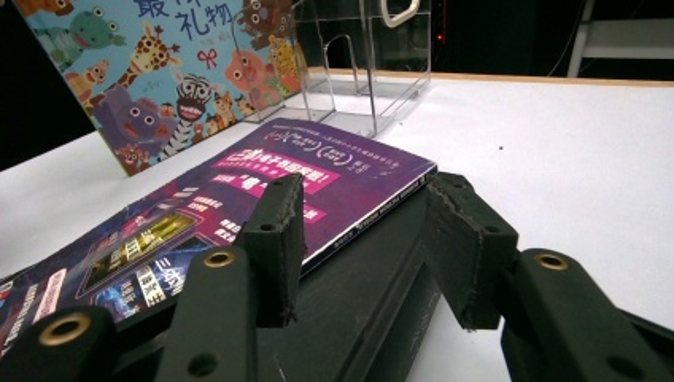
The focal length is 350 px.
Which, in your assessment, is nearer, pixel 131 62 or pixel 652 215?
pixel 652 215

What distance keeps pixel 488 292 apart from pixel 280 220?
0.049 metres

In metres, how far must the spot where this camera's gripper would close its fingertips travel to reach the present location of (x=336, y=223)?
0.066

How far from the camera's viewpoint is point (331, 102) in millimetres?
429

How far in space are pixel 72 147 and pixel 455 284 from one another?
0.568 metres

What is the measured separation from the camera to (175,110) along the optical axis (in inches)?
15.32

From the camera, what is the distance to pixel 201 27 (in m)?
0.389

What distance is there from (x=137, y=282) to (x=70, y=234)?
186 mm

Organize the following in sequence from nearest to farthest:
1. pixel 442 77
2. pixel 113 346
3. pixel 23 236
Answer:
pixel 113 346 < pixel 23 236 < pixel 442 77

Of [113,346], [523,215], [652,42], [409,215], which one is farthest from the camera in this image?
[652,42]

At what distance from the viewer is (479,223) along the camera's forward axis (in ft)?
0.244

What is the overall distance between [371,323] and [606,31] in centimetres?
184.0

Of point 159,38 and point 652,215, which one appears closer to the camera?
point 652,215

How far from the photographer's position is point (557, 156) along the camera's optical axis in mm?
268

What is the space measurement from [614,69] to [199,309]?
6.840 feet

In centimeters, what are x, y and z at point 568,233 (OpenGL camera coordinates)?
(13.8, -2.5, -20.4)

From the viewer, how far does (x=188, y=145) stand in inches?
16.05

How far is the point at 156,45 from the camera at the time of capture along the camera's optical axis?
1.181 feet

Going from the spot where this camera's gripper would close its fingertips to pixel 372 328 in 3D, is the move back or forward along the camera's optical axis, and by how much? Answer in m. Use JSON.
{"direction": "forward", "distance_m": 0.023}

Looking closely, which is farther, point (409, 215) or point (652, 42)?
point (652, 42)

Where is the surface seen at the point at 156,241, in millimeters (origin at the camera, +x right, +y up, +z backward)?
(-102, -29, -196)

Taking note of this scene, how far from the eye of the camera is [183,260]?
0.572 feet

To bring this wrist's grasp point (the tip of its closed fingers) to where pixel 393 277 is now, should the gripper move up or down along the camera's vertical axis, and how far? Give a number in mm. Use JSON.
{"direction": "down", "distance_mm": 32}

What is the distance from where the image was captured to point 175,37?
1.220ft

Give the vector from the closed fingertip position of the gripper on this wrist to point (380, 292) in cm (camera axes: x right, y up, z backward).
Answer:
(1.0, -3.7, -3.5)

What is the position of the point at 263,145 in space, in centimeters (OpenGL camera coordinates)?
(-5.8, 3.6, -27.6)

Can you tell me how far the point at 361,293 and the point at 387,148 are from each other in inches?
4.29
